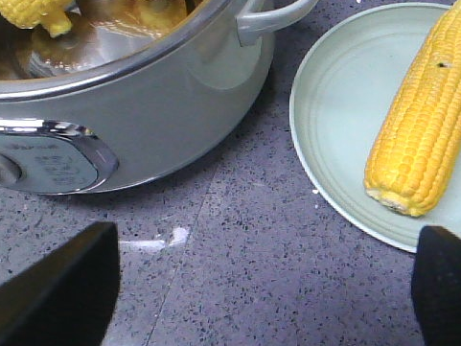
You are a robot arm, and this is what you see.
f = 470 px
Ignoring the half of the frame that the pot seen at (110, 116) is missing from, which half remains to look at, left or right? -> left
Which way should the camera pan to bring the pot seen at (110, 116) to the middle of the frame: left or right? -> left
